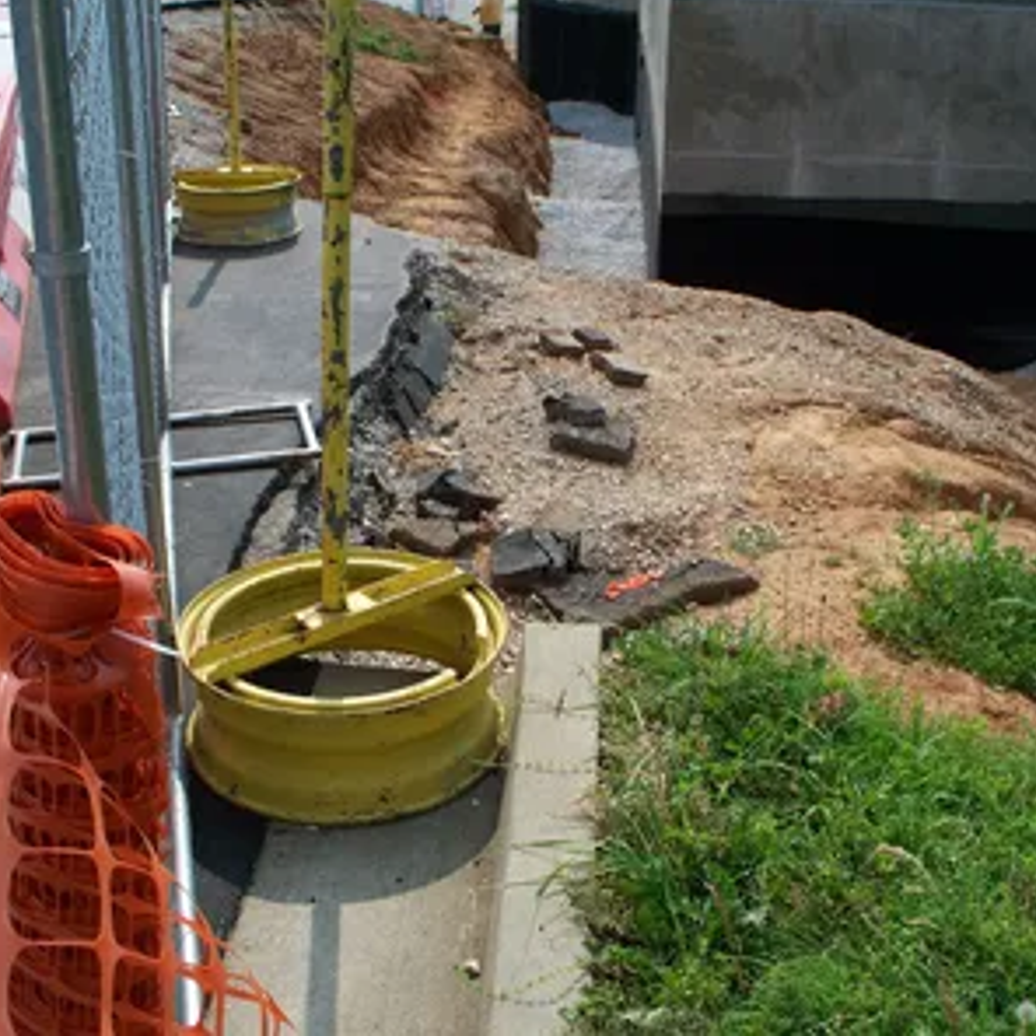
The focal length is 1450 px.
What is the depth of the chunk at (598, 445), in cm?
400.0
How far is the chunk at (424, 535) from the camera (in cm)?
341.1
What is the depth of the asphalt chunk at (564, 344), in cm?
490.3
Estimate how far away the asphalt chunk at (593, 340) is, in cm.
496.5
